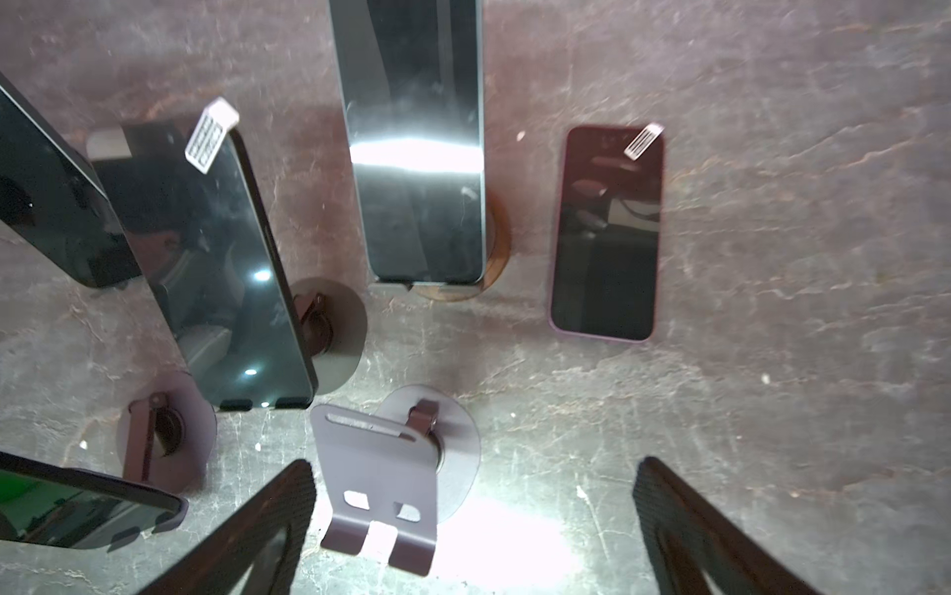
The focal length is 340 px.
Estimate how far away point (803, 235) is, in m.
0.23
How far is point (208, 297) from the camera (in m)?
0.17
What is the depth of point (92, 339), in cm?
28.5
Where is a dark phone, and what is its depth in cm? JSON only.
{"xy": [609, 217], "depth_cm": 23.9}
